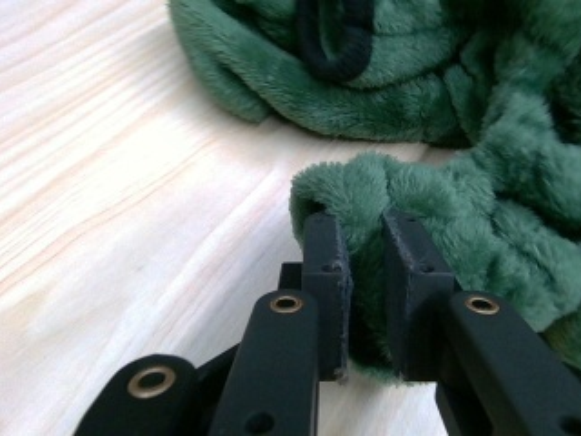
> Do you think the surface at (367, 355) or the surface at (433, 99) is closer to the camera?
the surface at (367, 355)
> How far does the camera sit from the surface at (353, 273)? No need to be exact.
90mm
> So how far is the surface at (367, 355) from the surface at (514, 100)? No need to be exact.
77mm
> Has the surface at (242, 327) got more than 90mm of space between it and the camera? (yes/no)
yes
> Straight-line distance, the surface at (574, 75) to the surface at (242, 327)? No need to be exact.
126mm
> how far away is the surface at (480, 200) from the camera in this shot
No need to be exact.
94mm
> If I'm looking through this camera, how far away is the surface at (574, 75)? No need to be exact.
107mm
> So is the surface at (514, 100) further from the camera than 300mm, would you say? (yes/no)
no
